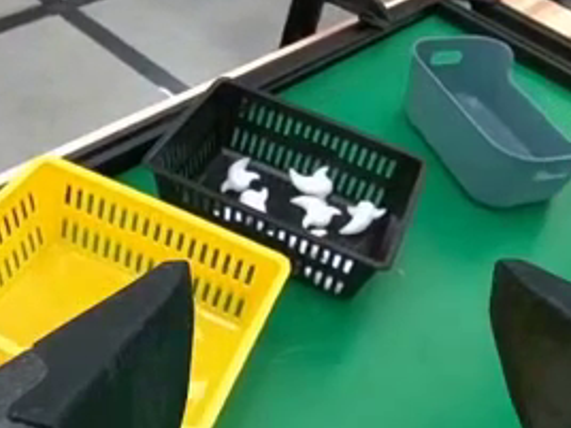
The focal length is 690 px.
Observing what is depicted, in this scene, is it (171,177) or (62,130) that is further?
(62,130)

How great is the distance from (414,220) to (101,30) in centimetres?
176.7

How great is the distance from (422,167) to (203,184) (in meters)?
0.147

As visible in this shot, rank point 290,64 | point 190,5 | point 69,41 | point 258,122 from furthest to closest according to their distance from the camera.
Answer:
point 190,5
point 69,41
point 290,64
point 258,122

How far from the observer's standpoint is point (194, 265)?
386mm

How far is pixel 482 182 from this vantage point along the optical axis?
0.513 m

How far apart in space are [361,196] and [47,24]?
70.95 inches

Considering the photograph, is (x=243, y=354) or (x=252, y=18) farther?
(x=252, y=18)

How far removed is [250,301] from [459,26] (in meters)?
0.465

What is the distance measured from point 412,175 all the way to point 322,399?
0.162 metres

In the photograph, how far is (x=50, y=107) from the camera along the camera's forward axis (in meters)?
1.766

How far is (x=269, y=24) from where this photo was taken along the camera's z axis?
229.8 cm

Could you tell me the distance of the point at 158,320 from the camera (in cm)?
8.5

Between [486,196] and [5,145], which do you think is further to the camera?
[5,145]

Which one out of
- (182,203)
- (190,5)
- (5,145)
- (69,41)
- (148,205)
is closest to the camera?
(148,205)

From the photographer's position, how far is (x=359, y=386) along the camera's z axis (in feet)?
1.283

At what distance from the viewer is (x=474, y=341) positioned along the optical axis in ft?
1.417

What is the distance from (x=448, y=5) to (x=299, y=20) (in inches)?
6.67

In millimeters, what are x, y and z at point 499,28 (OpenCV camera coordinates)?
(225, -195, 716)

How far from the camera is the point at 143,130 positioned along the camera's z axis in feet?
1.582

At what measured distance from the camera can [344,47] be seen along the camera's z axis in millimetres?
628

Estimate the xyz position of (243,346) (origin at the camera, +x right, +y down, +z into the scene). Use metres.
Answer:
(-0.019, 0.061, 0.325)

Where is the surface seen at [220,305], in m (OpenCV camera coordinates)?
(-0.037, 0.051, 0.393)
